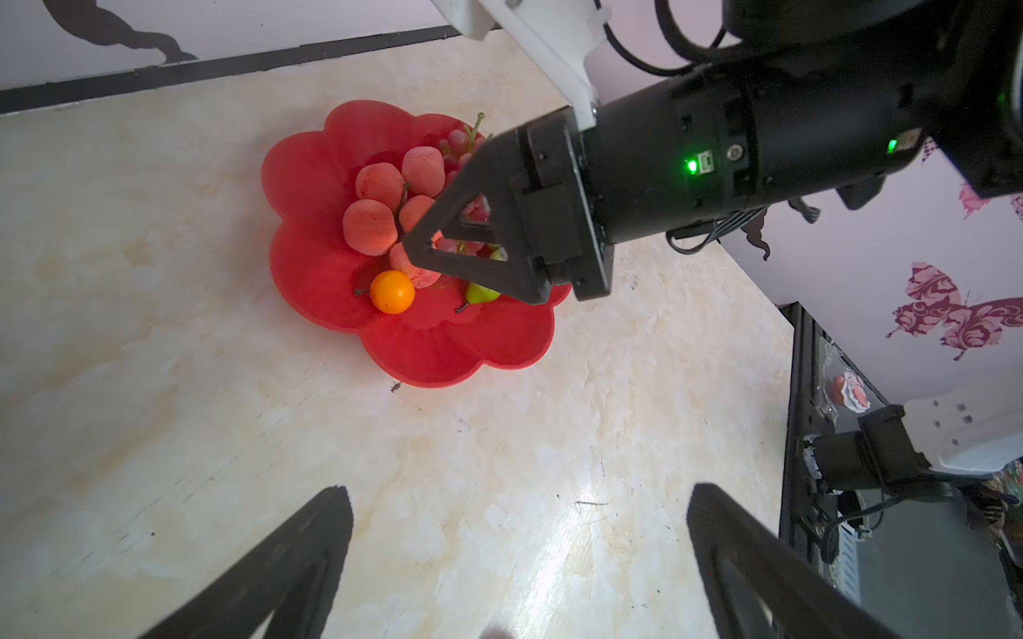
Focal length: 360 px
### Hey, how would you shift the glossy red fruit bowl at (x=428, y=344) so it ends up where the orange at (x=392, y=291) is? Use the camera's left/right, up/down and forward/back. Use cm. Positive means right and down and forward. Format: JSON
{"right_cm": -2.4, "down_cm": -3.9, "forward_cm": -1.4}

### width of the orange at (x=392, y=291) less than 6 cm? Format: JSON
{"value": true}

